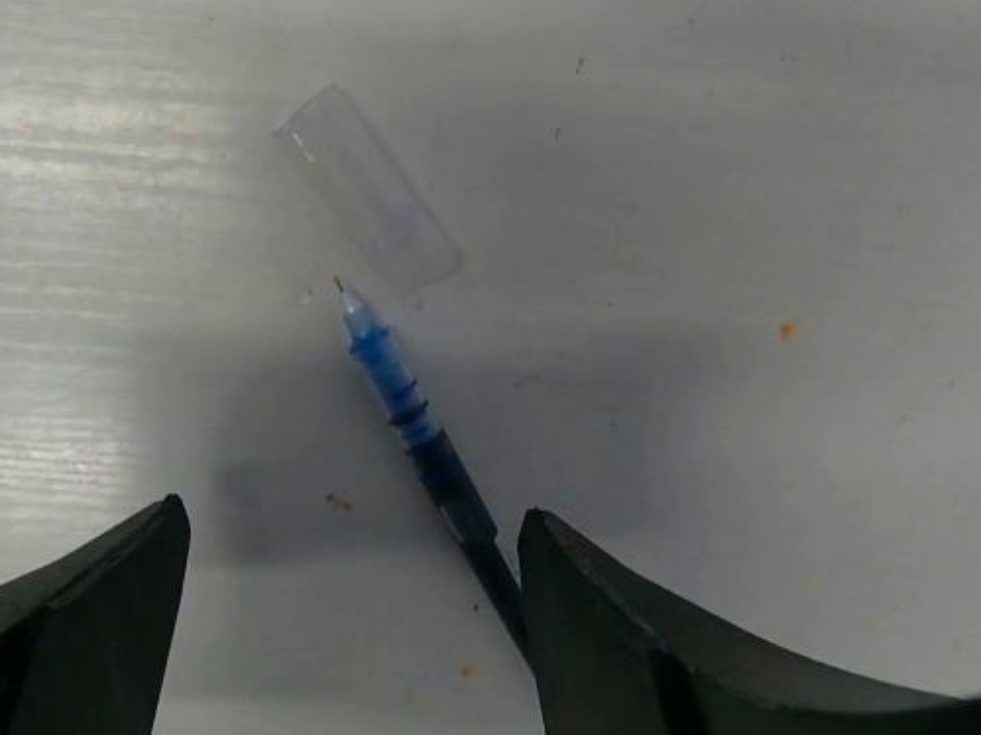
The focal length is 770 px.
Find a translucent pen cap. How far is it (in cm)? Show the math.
Location: (329, 140)
Edge pixels: (304, 107), (434, 280)
Size in the image = sqrt((434 - 304)**2 + (280 - 107)**2) = 216 px
True size ~ 4.2 cm
Depth = focal length * true size / size in the image = 770 * 4.2 / 216 = 15.0 cm
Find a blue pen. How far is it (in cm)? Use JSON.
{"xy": [441, 470], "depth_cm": 16.7}
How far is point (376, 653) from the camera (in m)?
0.184
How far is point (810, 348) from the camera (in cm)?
17.2
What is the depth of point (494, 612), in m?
0.184
